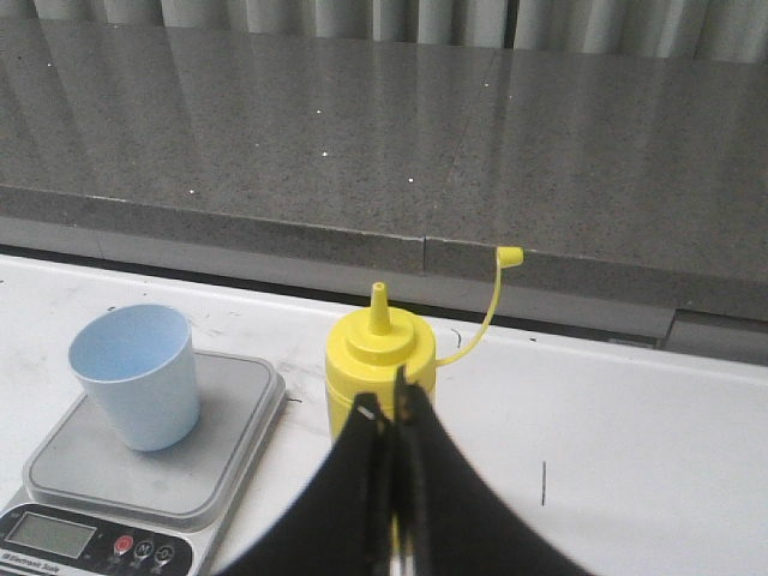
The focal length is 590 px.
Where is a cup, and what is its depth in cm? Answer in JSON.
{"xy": [132, 359], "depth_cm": 41.4}
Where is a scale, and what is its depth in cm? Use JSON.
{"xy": [100, 507], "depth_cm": 38.9}
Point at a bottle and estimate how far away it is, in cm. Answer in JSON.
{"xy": [379, 339], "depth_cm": 30.7}
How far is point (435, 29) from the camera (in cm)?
103.7
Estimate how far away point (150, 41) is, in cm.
105.7
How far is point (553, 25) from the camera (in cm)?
99.9
